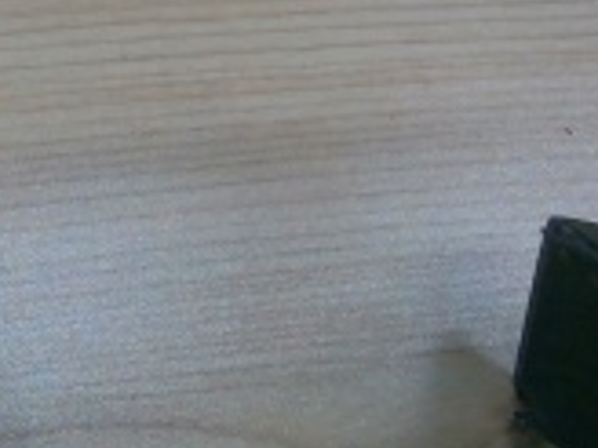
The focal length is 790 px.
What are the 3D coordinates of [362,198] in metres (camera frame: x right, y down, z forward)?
(0.008, -0.004, 0.115)

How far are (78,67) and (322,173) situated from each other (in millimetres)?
40

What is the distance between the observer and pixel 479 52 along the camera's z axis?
131 millimetres

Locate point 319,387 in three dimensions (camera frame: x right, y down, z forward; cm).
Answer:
(0.2, 2.1, 10.1)

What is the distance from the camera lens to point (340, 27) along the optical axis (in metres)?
0.129

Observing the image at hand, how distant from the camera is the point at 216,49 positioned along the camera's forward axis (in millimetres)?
123

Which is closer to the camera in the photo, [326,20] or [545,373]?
[545,373]

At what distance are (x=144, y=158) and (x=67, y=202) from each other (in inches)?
0.51

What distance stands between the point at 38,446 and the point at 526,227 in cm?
7.3

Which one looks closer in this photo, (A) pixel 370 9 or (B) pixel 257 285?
(B) pixel 257 285

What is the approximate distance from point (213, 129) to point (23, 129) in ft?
0.091

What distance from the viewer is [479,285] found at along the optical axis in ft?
0.368

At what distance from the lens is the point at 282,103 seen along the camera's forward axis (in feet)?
0.395

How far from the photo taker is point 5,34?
11.8 cm

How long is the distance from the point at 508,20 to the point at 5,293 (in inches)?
3.54

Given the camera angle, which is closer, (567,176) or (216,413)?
(216,413)

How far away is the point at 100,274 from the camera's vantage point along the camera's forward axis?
10.3 cm

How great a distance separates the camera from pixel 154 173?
111 millimetres

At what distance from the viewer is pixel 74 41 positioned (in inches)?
4.70

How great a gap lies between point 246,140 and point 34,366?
0.045 m

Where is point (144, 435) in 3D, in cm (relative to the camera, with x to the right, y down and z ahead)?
(-1.9, 2.6, 9.4)
